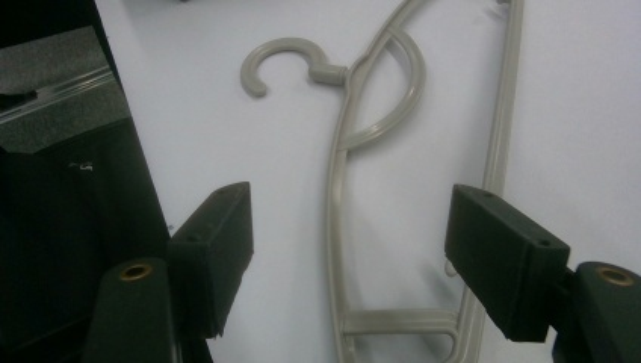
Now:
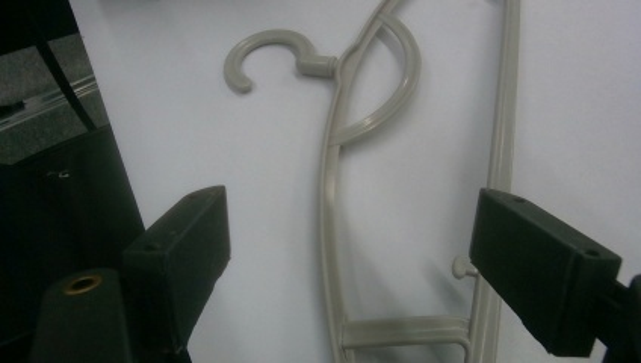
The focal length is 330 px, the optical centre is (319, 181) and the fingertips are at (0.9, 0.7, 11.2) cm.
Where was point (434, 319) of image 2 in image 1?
[427, 312]
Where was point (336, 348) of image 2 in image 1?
[338, 334]
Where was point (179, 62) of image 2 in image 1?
[198, 65]
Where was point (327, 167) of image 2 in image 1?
[334, 171]
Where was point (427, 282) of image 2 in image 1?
[422, 278]
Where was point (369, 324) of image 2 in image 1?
[368, 314]
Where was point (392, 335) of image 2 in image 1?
[388, 324]
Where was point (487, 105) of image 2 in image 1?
[486, 114]
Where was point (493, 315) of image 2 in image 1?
[479, 310]
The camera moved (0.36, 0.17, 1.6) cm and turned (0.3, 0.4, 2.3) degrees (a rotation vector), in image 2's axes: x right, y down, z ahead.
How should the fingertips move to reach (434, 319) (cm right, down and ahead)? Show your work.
In image 1: (427, 312)
Lens distortion: small
Without the rotation = (427, 312) rotated by (-0.3, -0.4, -2.3) degrees = (430, 309)
Shift in y = 309 - 319 = -10 px
Pixels from centre = 309 - 181 = 128 px
Depth = (focal length × move down - pixels from centre × move ahead) / shift = (330 × 0.17 - 128 × 1.6) / (-10) = (56.1 - 204.8) / (-10) = -148.7 / (-10) = 14.9 cm
Right of the camera = (x - centre x) × depth / focal length = (434 - 319) × 14.9 / 330 = 5.2 cm
Down from the camera = (y - centre y) × depth / focal length = (319 - 181) × 14.9 / 330 = 6.2 cm
From the fingertips = (right, down, depth) - fingertips = (5.2, 6.2, 14.9) - (0.9, 0.7, 11.2) = (4.3, 5.5, 3.7) cm
Would closing now pinch that exact spot? no
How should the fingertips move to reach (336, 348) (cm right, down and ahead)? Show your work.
In image 1: (338, 334)
Lens distortion: small
Without the rotation = (338, 334) rotated by (-0.3, -0.4, -2.3) degrees = (342, 335)
Shift in y = 335 - 348 = -13 px
Pixels from centre = 335 - 181 = 154 px
Depth = (focal length × move down - pixels from centre × move ahead) / shift = (330 × 0.17 - 154 × 1.6) / (-13) = (56.1 - 246.4) / (-13) = -190.3 / (-13) = 14.6 cm
Right of the camera = (x - centre x) × depth / focal length = (336 - 319) × 14.6 / 330 = 0.8 cm
Down from the camera = (y - centre y) × depth / focal length = (348 - 181) × 14.6 / 330 = 7.4 cm
From the fingertips = (right, down, depth) - fingertips = (0.8, 7.4, 14.6) - (0.9, 0.7, 11.2) = (-0.1, 6.7, 3.4) cm
Would closing now pinch that exact spot? no
